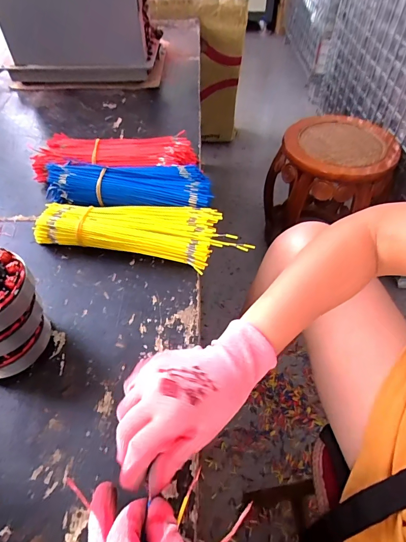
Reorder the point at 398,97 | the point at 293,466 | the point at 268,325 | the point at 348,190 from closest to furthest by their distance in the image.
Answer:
the point at 268,325
the point at 293,466
the point at 348,190
the point at 398,97

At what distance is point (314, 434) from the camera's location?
2.746ft

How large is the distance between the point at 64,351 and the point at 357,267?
0.332m

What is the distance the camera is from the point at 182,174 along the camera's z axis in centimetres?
52.0

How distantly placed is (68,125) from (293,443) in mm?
881

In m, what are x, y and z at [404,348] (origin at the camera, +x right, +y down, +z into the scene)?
(0.256, 0.098, 0.432)

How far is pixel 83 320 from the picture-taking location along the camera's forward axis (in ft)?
1.357

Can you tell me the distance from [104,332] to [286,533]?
653 millimetres

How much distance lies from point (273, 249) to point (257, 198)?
2.768 ft

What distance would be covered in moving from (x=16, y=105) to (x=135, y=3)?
0.334 meters

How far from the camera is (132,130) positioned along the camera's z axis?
0.687 m

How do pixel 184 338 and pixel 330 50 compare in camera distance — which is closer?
pixel 184 338

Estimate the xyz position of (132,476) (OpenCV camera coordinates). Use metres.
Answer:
(-0.052, 0.152, 0.253)

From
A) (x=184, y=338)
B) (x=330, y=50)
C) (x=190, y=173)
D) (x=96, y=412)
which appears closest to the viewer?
(x=96, y=412)

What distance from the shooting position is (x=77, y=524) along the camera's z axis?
287 millimetres

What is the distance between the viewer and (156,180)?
0.511 metres

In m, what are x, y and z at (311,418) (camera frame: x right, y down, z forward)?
(0.276, 0.374, 0.864)

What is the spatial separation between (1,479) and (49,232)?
0.284m

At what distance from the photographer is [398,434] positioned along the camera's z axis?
36.8 cm

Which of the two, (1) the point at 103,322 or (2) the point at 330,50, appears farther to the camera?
(2) the point at 330,50

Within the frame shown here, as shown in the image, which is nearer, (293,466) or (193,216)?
(193,216)

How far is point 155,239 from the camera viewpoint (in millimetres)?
446

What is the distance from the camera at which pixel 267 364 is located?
0.301m
